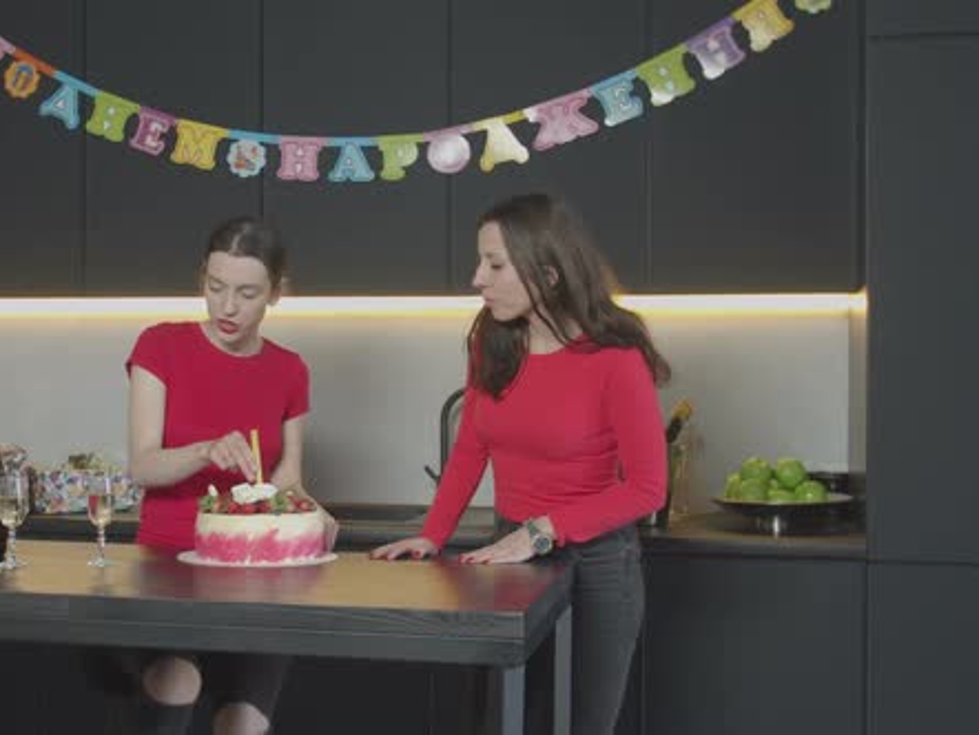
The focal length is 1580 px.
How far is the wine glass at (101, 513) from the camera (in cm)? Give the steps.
Edge pixels: (98, 470), (101, 567)
Actual span ≈ 16.0 cm
Span in the image = √((101 - 98)² + (567 - 470)²) = 97 px
Distance = focal length × actual span / span in the image = 1580 × 16.0 / 97 = 260.6 cm
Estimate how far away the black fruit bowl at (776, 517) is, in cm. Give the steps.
Edge pixels: (715, 504), (855, 499)
Actual span ≈ 31.8 cm
Span in the image = √((855 - 715)² + (504 - 499)²) = 140 px
Distance = focal length × actual span / span in the image = 1580 × 31.8 / 140 = 358.9 cm
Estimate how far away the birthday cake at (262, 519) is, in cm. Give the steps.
Edge pixels: (194, 527), (327, 523)
Actual span ≈ 21.8 cm
Span in the image = √((327 - 194)² + (527 - 523)²) = 133 px
Distance = focal length × actual span / span in the image = 1580 × 21.8 / 133 = 259.0 cm
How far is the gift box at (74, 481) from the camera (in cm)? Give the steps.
Edge pixels: (32, 495), (138, 491)
Actual span ≈ 26.6 cm
Span in the image = √((138 - 32)² + (495 - 491)²) = 106 px
Distance = focal length × actual span / span in the image = 1580 × 26.6 / 106 = 396.5 cm
